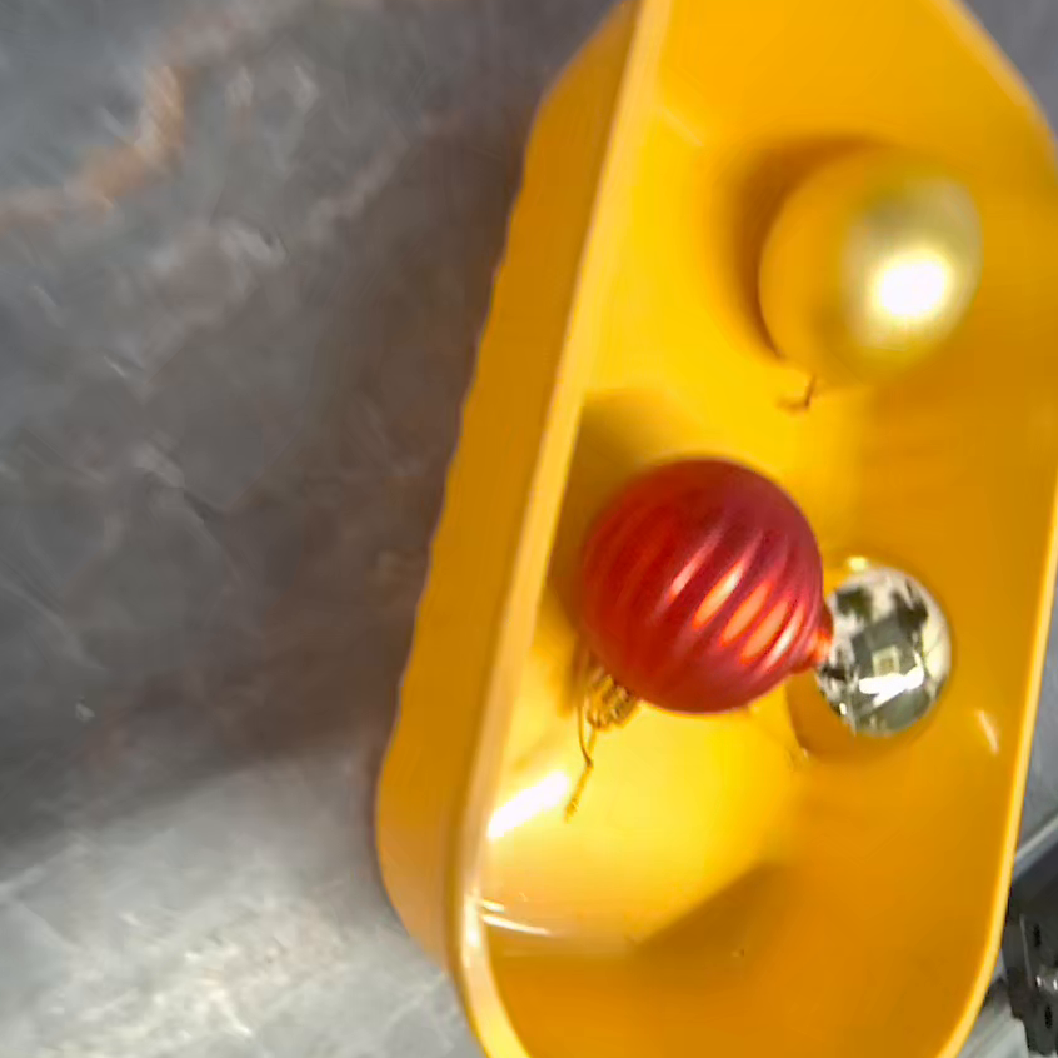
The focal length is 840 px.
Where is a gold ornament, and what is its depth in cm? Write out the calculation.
Location: (874, 231)
Opposite edges: (792, 191), (942, 340)
Size in pixels = √((942 - 792)² + (340 - 191)²) = 211 px
True size ≈ 5.4 cm
Distance = focal length × true size / size in pixels = 840 × 5.4 / 211 = 21.5 cm
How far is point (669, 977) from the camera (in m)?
0.226
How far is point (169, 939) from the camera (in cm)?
17.2
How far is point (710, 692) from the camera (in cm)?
19.1
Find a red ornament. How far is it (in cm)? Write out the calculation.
Location: (699, 559)
Opposite edges: (580, 605), (822, 566)
Size in pixels = √((822 - 580)² + (605 - 566)²) = 245 px
True size ≈ 5.5 cm
Distance = focal length × true size / size in pixels = 840 × 5.5 / 245 = 18.9 cm
